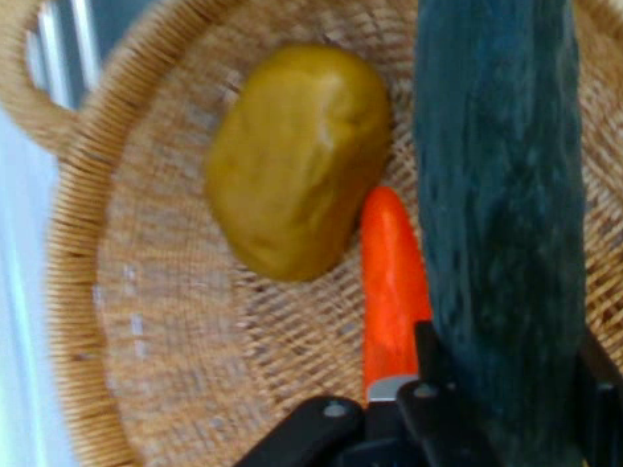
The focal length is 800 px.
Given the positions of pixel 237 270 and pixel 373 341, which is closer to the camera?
pixel 373 341

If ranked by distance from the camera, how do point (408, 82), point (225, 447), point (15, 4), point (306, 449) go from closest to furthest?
point (306, 449)
point (15, 4)
point (408, 82)
point (225, 447)

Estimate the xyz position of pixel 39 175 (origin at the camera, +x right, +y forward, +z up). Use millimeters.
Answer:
(-153, 463, 33)

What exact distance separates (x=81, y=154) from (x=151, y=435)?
0.120 meters

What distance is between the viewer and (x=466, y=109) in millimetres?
132

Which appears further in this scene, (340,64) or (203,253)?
(203,253)

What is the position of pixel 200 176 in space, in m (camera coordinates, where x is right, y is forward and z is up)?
(-0.048, 0.350, 0.025)

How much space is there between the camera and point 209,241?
14.10 inches

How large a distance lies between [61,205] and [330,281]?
4.36 inches

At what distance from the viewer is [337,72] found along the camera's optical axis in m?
0.284

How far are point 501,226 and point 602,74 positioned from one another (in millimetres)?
139

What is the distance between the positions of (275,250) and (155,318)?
78mm

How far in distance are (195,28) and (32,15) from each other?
0.189 ft

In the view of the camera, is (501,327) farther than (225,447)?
No

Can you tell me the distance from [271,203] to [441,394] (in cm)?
16.9

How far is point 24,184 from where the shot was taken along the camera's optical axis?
47.1 cm

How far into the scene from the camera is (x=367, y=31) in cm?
30.4

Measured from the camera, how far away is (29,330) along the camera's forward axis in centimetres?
47.4

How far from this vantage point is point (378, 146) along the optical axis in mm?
301

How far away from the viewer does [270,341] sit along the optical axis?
35.3 centimetres

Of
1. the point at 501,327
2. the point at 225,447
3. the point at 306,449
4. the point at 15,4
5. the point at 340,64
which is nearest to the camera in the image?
the point at 306,449

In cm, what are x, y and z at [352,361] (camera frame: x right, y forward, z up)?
(1.7, 33.6, -5.4)

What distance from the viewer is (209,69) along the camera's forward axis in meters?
0.317
